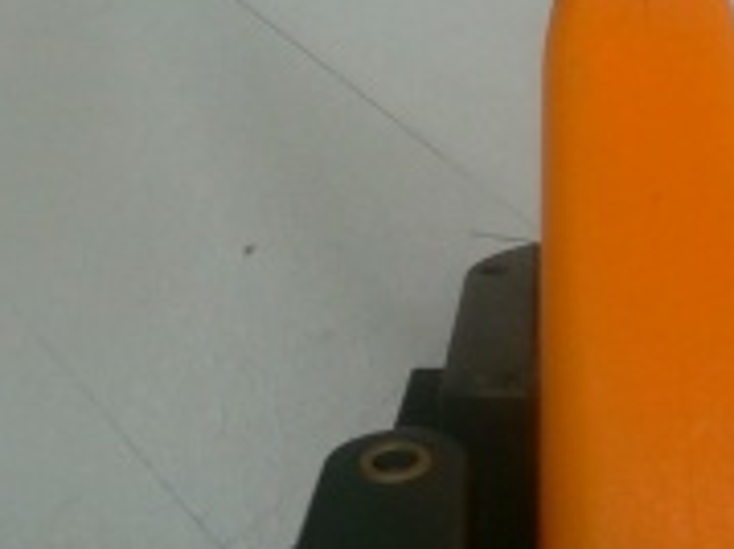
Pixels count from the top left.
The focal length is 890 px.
From this vantage point, how far off is the orange brush handle @ (670, 350)? Answer: 7.4 cm
From this vantage point, how far off is the surface at (522, 14)? Answer: 23.4 cm
From this vantage point, how far off is the surface at (731, 247)? Answer: 7.8 cm
From this vantage point, how far off is the surface at (190, 6)? Answer: 25.7 cm
From this vantage point, how far off is the surface at (440, 59)? Answer: 23.1 cm
From this vantage point, how far off is the surface at (96, 231)? Answer: 22.4 cm
